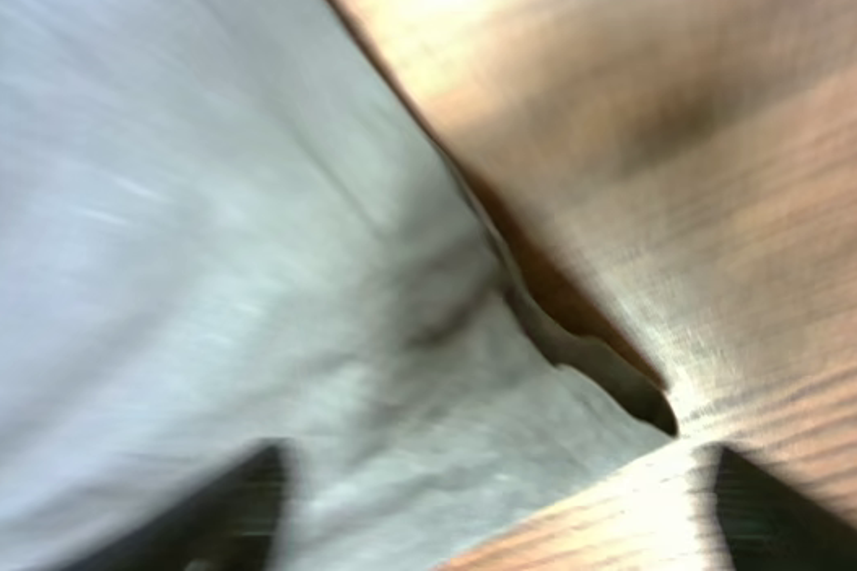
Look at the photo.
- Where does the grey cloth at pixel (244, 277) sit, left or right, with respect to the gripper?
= left
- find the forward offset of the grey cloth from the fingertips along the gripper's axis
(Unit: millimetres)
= 84
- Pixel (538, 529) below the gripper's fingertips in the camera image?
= yes
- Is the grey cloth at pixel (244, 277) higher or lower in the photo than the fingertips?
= higher
